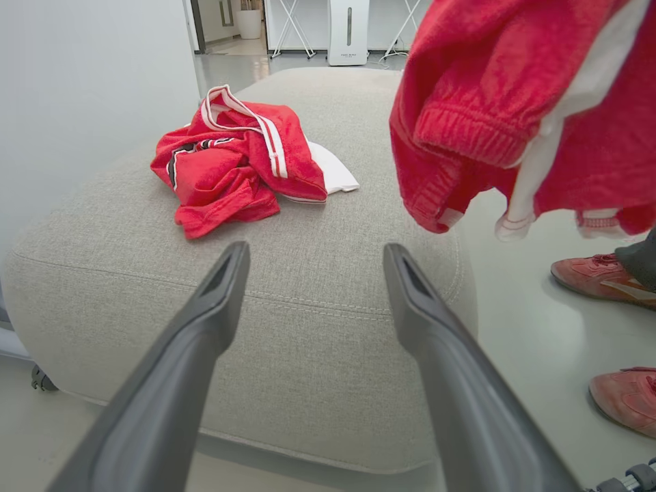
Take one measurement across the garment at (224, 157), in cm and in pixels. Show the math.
Real span ~ 16.8 cm
Opposite edges: (158, 176), (303, 135)
Span in the image = sqrt((303 - 158)**2 + (176 - 135)**2) = 151 px
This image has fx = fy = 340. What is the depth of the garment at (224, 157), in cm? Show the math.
Depth = focal length * real span / span in the image = 340 * 16.8 / 151 = 37.8 cm
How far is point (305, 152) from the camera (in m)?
0.34
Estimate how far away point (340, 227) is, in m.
0.34
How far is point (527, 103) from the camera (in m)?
0.12
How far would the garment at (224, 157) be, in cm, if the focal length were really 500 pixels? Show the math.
Depth = focal length * real span / span in the image = 500 * 16.8 / 151 = 55.6 cm
